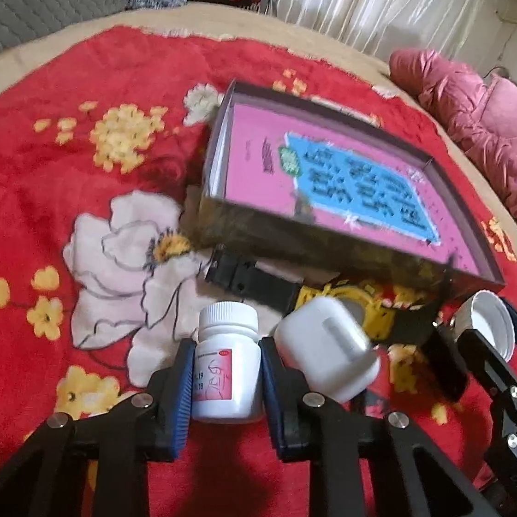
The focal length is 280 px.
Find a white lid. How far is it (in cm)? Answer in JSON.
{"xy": [220, 313], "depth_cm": 11.0}
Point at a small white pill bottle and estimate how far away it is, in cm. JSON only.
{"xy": [228, 378], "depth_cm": 9.6}
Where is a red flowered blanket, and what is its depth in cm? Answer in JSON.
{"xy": [30, 270], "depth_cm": 13.2}
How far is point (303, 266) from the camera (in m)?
0.182
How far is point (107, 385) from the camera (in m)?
0.114
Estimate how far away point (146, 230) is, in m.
0.157
